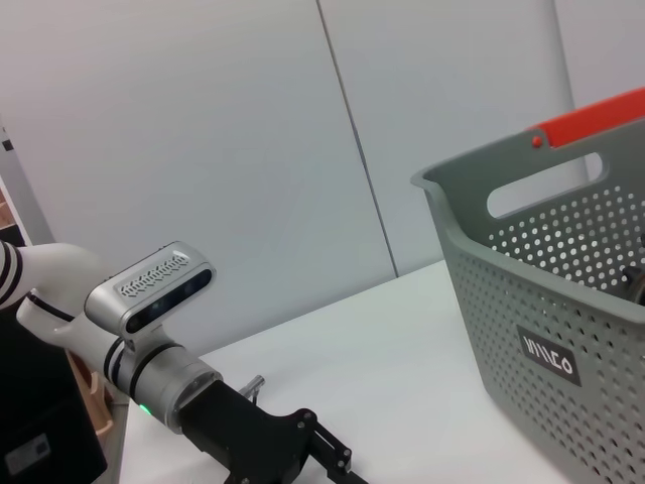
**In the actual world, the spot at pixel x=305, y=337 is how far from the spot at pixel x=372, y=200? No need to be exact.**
0.21m

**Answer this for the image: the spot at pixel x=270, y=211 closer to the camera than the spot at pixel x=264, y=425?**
no

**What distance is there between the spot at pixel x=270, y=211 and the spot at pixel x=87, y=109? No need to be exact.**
0.25m

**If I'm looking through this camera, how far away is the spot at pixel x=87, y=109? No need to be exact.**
0.74m

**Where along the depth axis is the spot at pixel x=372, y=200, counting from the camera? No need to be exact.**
0.84m

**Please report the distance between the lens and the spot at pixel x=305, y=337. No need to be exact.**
0.76m

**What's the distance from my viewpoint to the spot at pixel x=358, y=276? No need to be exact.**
0.85m

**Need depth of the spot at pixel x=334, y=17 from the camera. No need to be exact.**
0.78m

